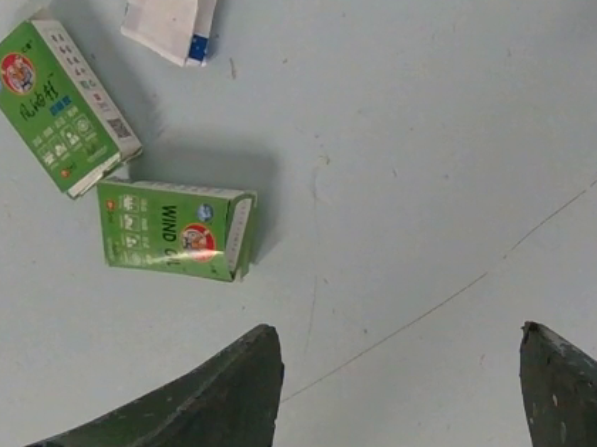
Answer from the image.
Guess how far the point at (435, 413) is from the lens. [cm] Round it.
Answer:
25 centimetres
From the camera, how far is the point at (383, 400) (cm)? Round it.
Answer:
25 centimetres
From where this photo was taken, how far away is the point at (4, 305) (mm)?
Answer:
314 millimetres
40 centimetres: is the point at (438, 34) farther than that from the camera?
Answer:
no
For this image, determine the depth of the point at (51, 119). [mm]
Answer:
255 millimetres
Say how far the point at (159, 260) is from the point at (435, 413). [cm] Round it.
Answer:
13 centimetres
